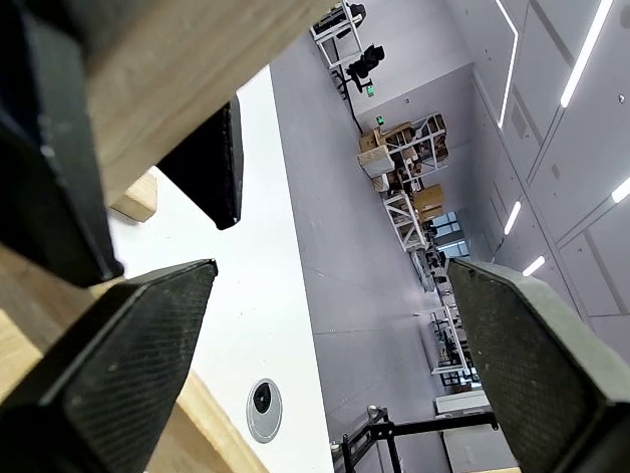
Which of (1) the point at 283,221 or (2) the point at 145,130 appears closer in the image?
(2) the point at 145,130

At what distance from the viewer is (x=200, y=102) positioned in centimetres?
7.8

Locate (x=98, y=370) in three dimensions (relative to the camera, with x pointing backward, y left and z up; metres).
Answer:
(-0.052, 0.037, -0.023)

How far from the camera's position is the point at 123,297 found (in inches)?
2.49

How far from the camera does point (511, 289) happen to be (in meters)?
0.065

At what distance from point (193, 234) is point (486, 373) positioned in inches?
10.38

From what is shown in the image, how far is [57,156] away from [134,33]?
0.101 feet

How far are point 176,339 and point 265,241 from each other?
1.052ft

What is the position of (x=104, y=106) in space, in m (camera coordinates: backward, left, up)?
(-0.069, 0.045, 0.028)

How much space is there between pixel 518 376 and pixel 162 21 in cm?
10.3

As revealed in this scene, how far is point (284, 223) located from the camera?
461 mm

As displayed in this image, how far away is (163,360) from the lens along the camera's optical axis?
0.233ft

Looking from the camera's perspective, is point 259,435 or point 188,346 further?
point 259,435

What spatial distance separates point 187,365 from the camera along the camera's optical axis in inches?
3.27

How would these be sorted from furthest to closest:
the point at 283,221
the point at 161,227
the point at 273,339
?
the point at 283,221, the point at 273,339, the point at 161,227

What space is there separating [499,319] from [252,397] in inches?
10.62

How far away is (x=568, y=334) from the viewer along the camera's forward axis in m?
0.053

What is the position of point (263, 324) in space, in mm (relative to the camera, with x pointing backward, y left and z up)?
(-333, 57, -98)

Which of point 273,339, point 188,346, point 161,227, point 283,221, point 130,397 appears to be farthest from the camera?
point 283,221

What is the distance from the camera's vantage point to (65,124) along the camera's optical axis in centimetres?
5.2

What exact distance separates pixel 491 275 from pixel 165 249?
24.3cm

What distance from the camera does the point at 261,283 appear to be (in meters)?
0.358

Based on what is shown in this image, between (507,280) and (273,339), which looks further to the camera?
(273,339)
